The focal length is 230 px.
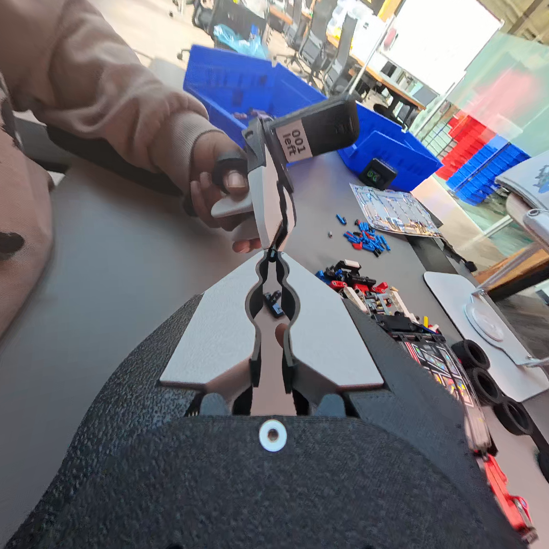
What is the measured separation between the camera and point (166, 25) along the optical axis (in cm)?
282.6

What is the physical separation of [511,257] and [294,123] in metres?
2.689

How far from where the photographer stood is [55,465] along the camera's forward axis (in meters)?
0.132

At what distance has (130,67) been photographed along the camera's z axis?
23.6cm

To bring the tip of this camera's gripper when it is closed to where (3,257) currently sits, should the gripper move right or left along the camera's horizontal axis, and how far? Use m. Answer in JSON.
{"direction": "left", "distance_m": 0.184}

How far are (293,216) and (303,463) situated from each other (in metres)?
0.200

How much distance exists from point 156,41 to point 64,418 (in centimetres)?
360.9

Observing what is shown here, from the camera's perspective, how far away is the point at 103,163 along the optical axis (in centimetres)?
27.5

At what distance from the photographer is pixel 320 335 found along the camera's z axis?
0.078 metres

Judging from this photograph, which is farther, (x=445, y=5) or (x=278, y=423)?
(x=445, y=5)

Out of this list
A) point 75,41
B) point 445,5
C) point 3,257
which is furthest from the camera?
point 445,5

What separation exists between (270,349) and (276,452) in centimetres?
18.3

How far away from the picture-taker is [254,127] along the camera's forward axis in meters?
0.186

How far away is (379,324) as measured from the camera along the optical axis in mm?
230

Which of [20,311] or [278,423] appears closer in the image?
[278,423]

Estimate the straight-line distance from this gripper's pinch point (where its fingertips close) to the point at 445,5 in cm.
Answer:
332.3

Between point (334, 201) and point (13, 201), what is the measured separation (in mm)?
451

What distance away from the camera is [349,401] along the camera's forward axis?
6.0 cm

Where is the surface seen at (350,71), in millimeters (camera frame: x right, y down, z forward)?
(988, -2635, 2987)

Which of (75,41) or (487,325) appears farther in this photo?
(487,325)

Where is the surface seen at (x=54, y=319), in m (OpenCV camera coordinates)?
(-0.163, 0.034, 0.171)

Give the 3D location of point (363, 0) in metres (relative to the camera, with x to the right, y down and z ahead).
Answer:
(1.710, -5.255, 4.421)

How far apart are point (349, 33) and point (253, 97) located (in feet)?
10.514

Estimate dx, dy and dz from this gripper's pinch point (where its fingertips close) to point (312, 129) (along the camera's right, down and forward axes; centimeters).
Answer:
(3.8, -13.2, 7.9)

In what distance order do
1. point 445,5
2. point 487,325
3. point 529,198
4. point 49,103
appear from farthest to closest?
point 445,5 → point 487,325 → point 529,198 → point 49,103

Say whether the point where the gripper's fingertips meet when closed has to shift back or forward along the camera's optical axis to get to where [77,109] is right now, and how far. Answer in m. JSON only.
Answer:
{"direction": "forward", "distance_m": 0.090}

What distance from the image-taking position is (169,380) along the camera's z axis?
0.210 feet
